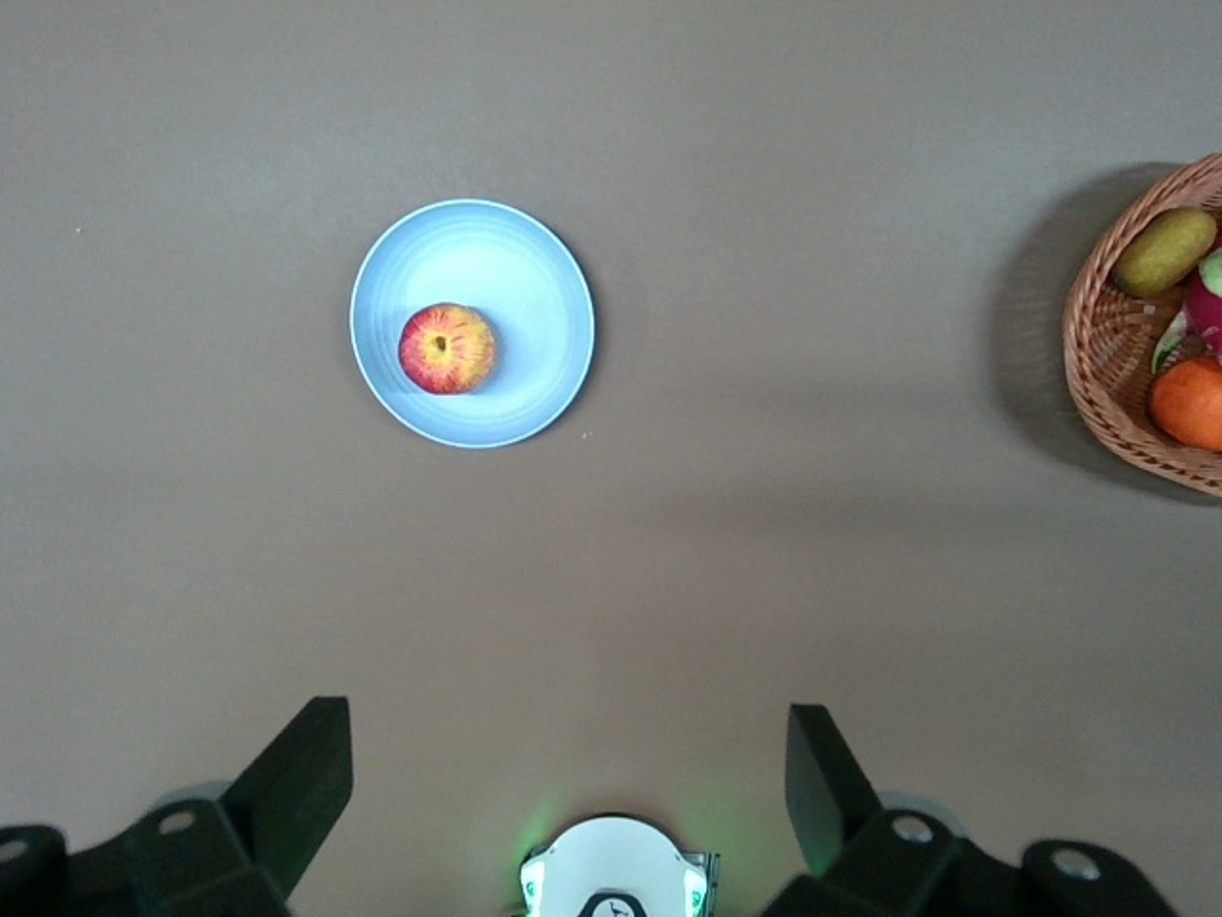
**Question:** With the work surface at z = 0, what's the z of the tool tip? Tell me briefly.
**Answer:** The fingertips are 0.485 m off the work surface.

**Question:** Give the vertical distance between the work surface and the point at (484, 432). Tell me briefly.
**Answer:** Relative to the work surface, the height of the point at (484, 432) is 0.016 m.

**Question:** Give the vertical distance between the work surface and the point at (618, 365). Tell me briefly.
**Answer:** The point at (618, 365) is 0.000 m above the work surface.

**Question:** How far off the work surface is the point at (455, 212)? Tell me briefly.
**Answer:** Relative to the work surface, the height of the point at (455, 212) is 0.016 m.

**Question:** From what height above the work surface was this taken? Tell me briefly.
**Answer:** The camera is 0.629 m above the work surface.

